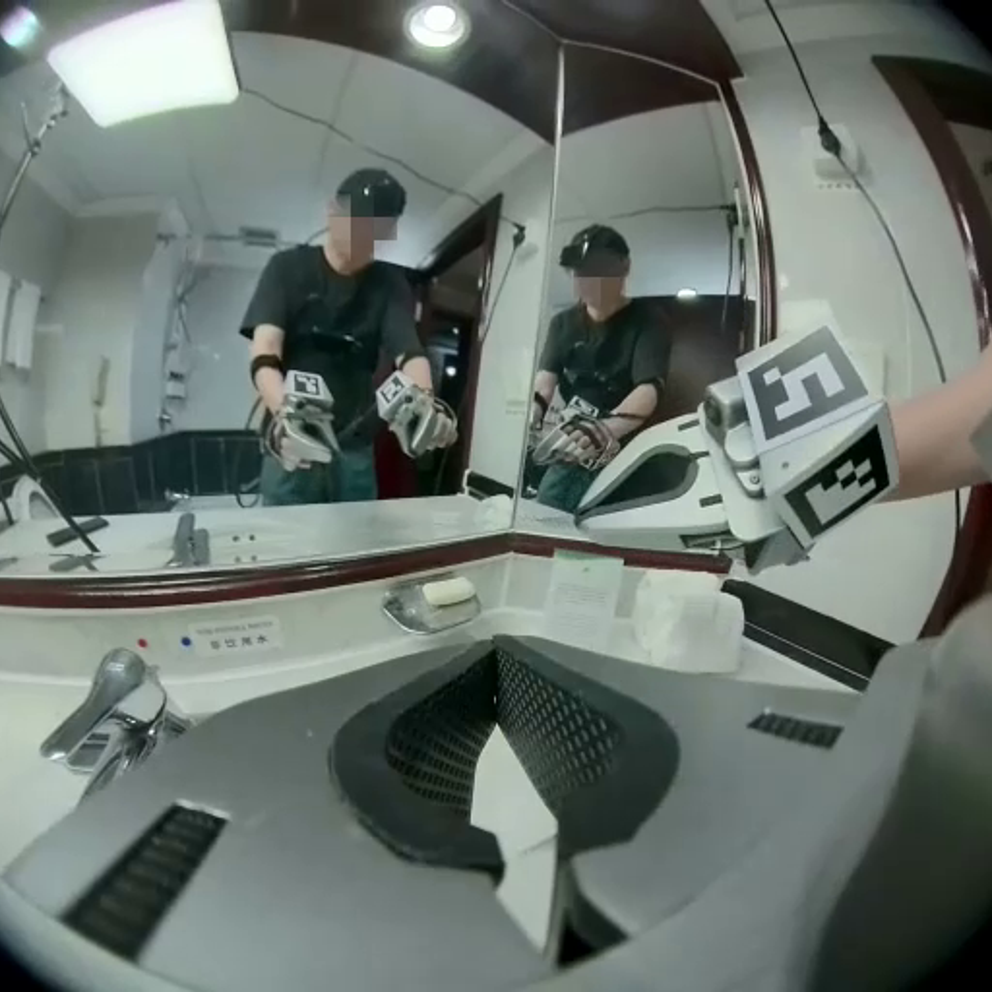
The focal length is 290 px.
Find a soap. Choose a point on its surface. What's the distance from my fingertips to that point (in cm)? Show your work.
Where the fingertips would meet: at (510, 626), depth ≈ 11.0 cm
Soap: at (452, 593), depth ≈ 33.8 cm
Forward = object depth − fingertip depth = 33.8 − 11.0 = 22.8 cm
Right of the fingertips ≈ -5.4 cm
Down from the fingertips ≈ 6.8 cm
Total distance = √(forward² + right² + down²) = √(22.8² + (-5.4)² + 6.8²) = 24.4 cm
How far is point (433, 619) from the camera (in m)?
0.295
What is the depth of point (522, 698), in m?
0.084
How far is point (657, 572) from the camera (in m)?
0.403
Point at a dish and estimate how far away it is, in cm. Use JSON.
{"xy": [411, 617], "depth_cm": 29.3}
